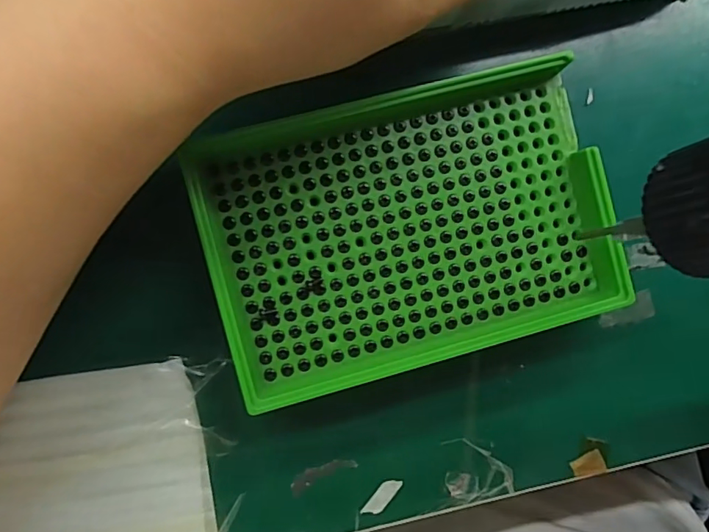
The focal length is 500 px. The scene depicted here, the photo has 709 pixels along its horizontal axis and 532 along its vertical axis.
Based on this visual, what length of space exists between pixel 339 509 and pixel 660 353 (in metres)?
0.14

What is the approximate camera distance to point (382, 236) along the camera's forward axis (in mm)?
178

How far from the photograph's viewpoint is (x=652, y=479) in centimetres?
34.4

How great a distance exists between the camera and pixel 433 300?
0.18 meters

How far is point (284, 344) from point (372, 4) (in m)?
0.11

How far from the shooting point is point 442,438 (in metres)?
0.19

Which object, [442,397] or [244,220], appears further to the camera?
[442,397]

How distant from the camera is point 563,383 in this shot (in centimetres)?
20.0

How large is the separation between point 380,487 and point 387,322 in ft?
0.21

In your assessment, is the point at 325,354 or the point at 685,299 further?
the point at 685,299

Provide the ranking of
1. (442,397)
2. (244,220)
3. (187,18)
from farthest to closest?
(442,397) > (244,220) > (187,18)

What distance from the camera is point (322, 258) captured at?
0.18 meters

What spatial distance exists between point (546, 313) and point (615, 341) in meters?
0.04

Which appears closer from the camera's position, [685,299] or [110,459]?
[110,459]

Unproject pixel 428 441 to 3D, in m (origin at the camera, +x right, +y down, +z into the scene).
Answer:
(0.029, 0.068, 0.194)

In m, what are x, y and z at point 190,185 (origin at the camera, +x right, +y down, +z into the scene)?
(-0.052, -0.026, 0.160)

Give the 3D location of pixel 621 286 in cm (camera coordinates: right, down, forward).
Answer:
(9.3, 0.7, 17.7)

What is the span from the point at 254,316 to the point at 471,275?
0.08 metres

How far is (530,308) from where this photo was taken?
0.600ft

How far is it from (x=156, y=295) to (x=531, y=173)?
14.3 centimetres

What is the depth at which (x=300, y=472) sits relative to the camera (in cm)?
18.8

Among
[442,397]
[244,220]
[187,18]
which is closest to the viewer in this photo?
[187,18]

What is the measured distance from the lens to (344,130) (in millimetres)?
176
